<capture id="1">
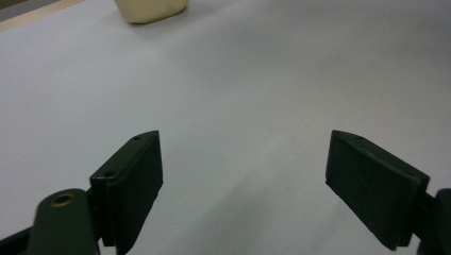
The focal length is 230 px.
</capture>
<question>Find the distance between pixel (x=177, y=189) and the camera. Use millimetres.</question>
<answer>153 mm.</answer>
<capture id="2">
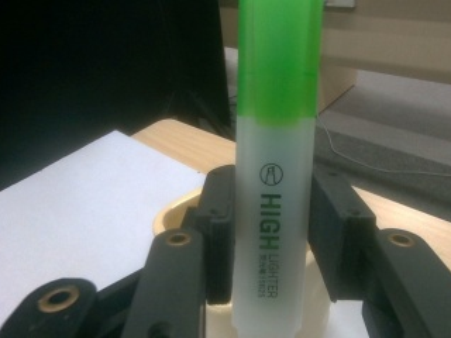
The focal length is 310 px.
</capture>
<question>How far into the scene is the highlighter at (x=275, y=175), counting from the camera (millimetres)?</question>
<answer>85 mm.</answer>
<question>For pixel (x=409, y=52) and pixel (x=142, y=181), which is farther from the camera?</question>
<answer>Pixel (x=409, y=52).</answer>
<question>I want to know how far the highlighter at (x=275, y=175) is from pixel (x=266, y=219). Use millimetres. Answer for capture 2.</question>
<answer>13 mm.</answer>
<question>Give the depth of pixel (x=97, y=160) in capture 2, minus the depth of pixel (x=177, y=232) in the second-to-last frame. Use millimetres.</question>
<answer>313 mm.</answer>
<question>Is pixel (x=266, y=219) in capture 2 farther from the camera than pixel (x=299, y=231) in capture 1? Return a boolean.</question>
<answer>False</answer>
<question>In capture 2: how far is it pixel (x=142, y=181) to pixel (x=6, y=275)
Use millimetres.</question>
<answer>166 mm.</answer>
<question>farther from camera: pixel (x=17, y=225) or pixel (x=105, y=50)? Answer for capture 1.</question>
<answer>Pixel (x=105, y=50).</answer>
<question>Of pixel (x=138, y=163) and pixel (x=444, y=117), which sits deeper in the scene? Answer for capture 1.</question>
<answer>Pixel (x=444, y=117).</answer>
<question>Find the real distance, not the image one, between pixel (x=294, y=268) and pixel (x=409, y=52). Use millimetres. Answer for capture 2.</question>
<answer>1503 mm.</answer>
